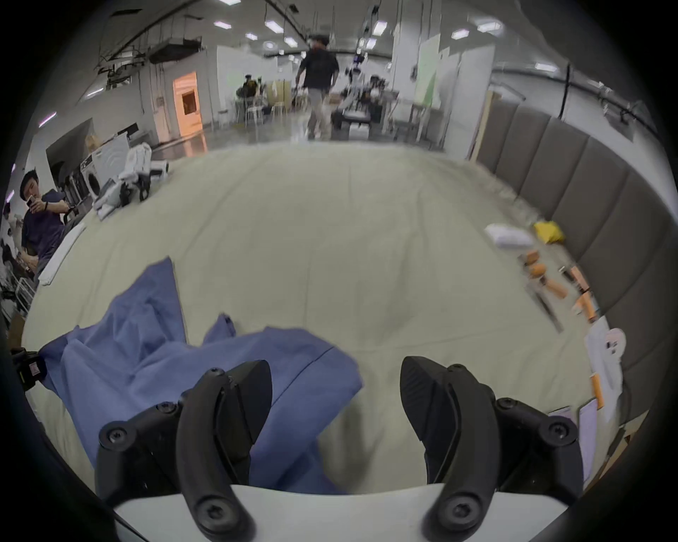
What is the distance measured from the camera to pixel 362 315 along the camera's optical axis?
20.0 centimetres

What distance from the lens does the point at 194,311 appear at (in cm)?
18.8

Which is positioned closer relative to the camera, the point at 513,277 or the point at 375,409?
the point at 375,409

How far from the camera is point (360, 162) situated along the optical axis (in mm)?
497

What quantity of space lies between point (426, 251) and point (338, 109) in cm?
379.1

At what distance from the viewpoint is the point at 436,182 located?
439 millimetres

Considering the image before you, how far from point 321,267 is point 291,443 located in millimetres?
186

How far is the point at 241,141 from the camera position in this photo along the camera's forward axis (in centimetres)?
269.3

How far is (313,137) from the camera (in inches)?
105.44

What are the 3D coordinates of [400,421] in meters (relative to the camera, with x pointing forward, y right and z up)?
(0.132, 0.051, -0.125)

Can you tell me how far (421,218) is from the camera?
0.320 metres

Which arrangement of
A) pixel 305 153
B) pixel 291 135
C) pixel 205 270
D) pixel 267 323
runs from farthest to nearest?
pixel 291 135 > pixel 305 153 > pixel 205 270 > pixel 267 323

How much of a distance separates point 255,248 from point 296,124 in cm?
456.1

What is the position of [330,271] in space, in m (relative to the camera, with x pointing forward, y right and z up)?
(0.237, -0.011, 0.001)

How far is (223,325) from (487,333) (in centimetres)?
28.7

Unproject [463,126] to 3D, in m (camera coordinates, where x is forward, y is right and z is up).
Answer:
(1.764, 1.568, 1.830)

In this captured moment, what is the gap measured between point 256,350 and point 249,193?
0.327 m

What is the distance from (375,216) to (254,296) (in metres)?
0.221

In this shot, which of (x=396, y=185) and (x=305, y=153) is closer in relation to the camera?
(x=396, y=185)

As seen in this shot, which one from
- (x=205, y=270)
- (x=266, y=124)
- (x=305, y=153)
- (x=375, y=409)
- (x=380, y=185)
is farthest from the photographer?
(x=266, y=124)

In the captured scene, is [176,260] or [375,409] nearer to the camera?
[375,409]

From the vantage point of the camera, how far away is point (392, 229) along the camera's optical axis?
295 millimetres

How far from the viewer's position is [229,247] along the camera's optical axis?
0.257 metres
